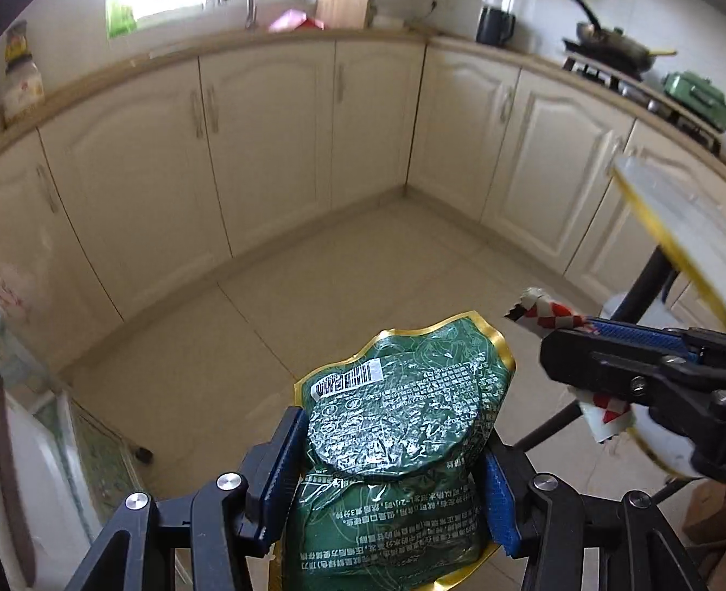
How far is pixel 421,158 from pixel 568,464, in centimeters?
Around 142.6 cm.
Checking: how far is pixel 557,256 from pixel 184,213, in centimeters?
Around 138.6 cm.
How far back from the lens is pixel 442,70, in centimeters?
Around 124.2 cm.
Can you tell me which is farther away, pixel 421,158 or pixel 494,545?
Pixel 421,158.
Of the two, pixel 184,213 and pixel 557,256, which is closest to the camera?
Pixel 184,213.
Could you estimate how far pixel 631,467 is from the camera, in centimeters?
Around 76.9 cm.
